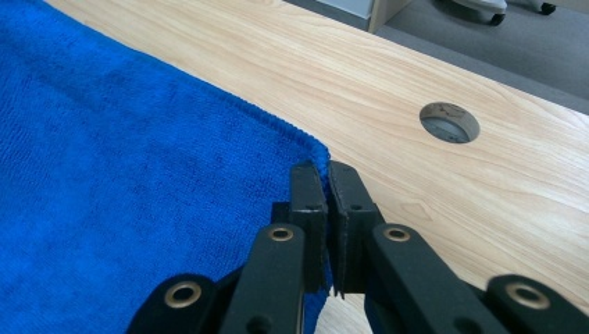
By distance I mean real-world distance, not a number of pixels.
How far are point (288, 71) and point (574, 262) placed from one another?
0.258 metres

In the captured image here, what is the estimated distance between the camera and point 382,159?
0.230 m

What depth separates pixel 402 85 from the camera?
11.21 inches

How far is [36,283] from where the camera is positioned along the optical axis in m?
0.159

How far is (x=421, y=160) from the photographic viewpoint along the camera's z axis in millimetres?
231

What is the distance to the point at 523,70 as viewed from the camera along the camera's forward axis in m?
1.282

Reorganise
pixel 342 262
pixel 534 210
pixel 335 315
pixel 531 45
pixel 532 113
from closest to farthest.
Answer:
pixel 342 262
pixel 335 315
pixel 534 210
pixel 532 113
pixel 531 45

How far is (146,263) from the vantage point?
6.18 inches

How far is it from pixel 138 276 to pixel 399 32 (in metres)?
1.586

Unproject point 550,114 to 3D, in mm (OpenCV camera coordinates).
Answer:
(228, -46, 266)

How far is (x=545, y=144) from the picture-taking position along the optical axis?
24.4cm

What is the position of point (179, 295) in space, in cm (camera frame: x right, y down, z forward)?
(-2.1, 2.4, 5.6)

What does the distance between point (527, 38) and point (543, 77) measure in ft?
0.992

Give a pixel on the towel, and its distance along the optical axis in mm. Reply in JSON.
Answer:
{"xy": [139, 173], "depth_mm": 173}

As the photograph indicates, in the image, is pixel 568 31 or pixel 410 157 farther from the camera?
pixel 568 31

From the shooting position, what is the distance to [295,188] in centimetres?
8.7

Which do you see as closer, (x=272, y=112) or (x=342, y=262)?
(x=342, y=262)

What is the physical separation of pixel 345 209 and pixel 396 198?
147 mm
